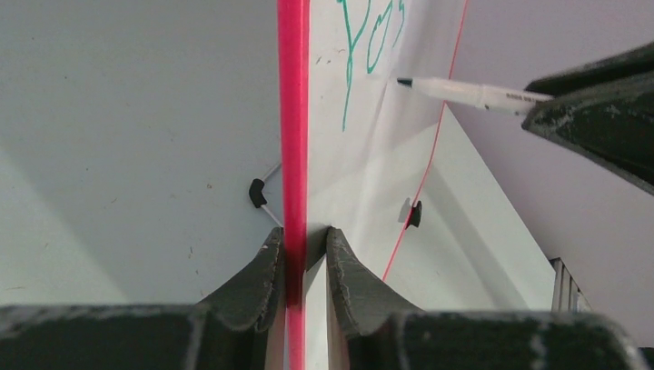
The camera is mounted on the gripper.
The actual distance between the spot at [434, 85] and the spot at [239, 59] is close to 27 centimetres.
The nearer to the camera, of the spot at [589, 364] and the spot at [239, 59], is the spot at [589, 364].
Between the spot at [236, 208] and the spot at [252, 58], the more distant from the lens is the spot at [252, 58].
